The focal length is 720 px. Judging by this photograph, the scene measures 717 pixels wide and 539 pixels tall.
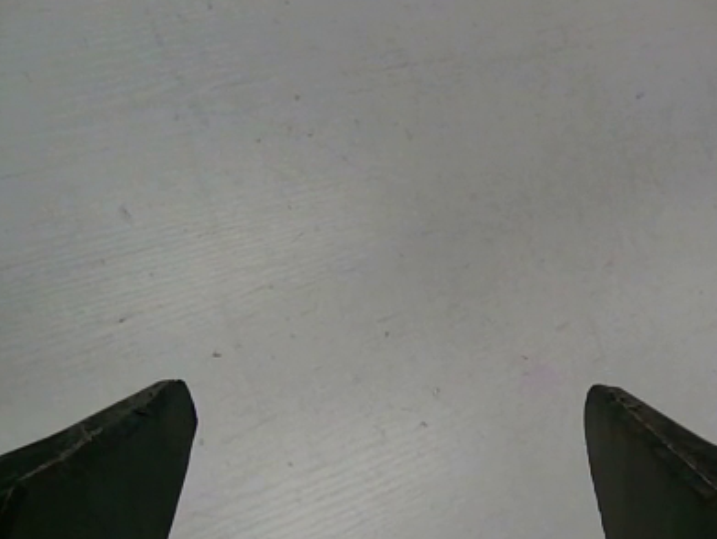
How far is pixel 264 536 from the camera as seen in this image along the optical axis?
357 millimetres

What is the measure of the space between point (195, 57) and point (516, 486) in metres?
0.30

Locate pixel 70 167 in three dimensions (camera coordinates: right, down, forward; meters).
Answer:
(-0.134, -0.047, 0.350)

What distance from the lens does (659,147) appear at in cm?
51.0

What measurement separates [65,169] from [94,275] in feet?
0.17

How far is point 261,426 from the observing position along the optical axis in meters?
0.36

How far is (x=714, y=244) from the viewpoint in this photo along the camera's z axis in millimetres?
520

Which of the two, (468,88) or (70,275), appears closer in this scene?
(70,275)

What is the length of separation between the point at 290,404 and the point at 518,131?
227 millimetres

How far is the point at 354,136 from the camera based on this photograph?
41.3cm

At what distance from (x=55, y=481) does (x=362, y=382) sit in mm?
298

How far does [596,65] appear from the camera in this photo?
0.50 meters

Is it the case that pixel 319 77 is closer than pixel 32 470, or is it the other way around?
pixel 32 470

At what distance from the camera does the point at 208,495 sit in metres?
0.35

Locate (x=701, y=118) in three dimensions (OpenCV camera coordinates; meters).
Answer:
(0.259, -0.115, 0.533)

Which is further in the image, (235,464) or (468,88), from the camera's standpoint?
(468,88)

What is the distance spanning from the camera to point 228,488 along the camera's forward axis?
1.161 feet

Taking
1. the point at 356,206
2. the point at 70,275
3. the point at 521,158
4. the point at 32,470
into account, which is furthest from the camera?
the point at 521,158

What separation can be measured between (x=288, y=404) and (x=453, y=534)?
12.4cm

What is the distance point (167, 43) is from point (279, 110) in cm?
6.4

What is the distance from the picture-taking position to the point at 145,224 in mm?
360

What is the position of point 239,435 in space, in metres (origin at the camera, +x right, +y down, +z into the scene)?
(-0.059, 0.083, 0.360)

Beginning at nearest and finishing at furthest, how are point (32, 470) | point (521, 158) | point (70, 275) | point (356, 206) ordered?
point (32, 470)
point (70, 275)
point (356, 206)
point (521, 158)
